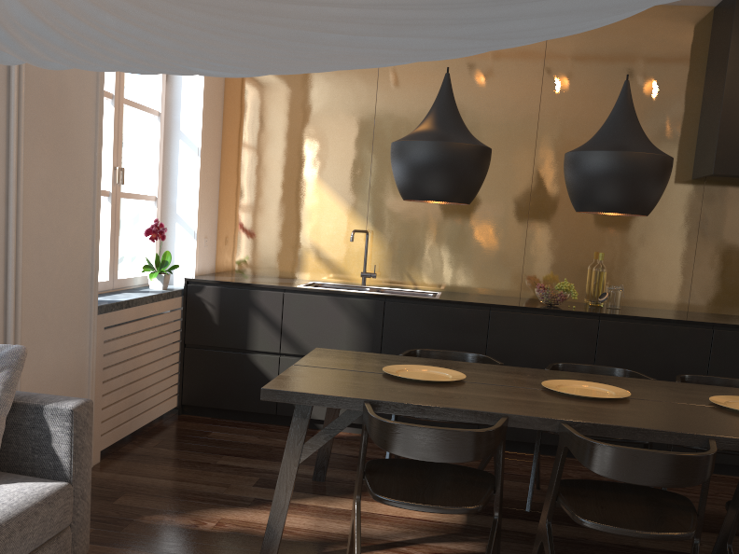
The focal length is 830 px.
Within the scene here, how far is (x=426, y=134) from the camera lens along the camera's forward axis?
3309 mm

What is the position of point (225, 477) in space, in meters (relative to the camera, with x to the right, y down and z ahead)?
(-0.72, 1.00, 4.04)

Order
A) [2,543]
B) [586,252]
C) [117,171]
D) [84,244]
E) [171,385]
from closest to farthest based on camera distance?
[2,543]
[84,244]
[117,171]
[171,385]
[586,252]

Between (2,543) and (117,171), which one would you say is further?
(117,171)

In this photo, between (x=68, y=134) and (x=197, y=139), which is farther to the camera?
(x=197, y=139)

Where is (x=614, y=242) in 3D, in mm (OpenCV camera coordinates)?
(1599, -223, 5514)

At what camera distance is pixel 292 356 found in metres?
5.12

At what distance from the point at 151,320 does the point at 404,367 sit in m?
1.78

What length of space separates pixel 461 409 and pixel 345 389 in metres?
0.46

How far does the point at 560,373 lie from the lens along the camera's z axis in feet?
12.7

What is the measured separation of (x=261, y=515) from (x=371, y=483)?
2.93 feet

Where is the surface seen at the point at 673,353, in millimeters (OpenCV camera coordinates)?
(1748, 447, 4821)

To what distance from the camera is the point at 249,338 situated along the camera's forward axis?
202 inches

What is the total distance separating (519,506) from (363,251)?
91.0 inches

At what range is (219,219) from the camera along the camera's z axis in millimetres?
5832

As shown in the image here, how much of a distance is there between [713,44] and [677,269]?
139cm

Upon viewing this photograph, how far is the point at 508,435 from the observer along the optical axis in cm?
496

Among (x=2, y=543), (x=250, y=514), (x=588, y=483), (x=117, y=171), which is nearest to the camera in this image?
(x=2, y=543)

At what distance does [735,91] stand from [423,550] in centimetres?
329

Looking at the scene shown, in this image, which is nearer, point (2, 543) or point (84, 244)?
point (2, 543)

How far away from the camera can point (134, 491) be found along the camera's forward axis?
12.2 feet

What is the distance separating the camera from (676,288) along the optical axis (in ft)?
18.0

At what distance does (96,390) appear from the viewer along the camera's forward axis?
4.03 meters
